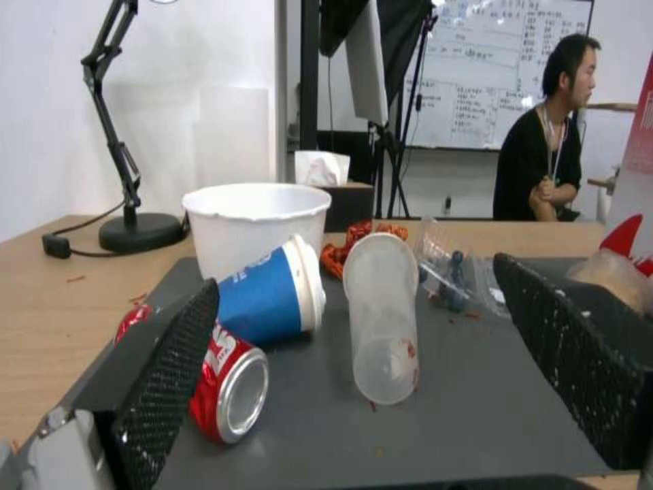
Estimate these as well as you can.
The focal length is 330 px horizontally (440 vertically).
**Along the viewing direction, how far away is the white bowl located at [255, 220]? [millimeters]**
419 mm

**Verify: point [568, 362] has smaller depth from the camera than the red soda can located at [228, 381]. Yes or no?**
yes

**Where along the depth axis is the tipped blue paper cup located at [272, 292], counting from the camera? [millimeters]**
339 mm

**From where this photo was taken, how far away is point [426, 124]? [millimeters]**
2573 mm

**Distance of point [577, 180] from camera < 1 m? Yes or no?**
no

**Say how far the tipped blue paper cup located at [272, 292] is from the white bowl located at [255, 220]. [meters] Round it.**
0.11 m

